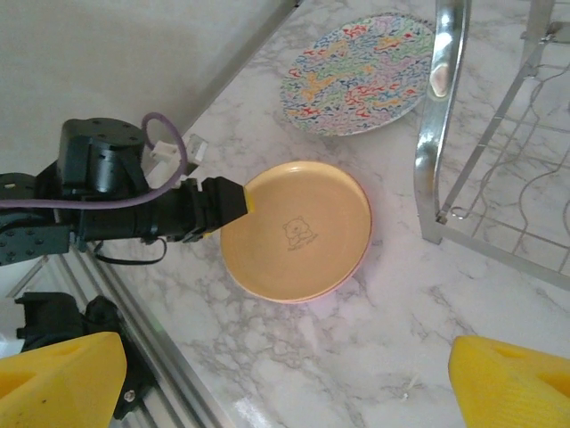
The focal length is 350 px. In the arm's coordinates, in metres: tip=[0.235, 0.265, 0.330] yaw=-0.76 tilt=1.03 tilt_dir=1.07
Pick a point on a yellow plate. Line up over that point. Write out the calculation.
Yellow plate: pixel (298, 230)
Going straight down, the gripper lands at: (412, 410)
Error right in the image ≈ -0.108 m
Error up in the image ≈ 0.214 m
Image right, in the arm's axes = (cos(yaw), sin(yaw)) = (cos(-0.76), sin(-0.76)) = (0.725, -0.689)
Image up, in the arm's axes = (-sin(yaw), cos(yaw)) = (0.689, 0.725)
Move = error right * image right + error up * image up = -0.108 * (0.725, -0.689) + 0.214 * (0.689, 0.725) = (0.069, 0.230) m
Goal = tip + move = (0.235, 0.265) + (0.069, 0.230) = (0.304, 0.495) m
Distance to move = sqrt(0.069^2 + 0.230^2) = 0.240 m
Lined up before the move (within 0.02 m)? 0.240 >= 0.02, so no
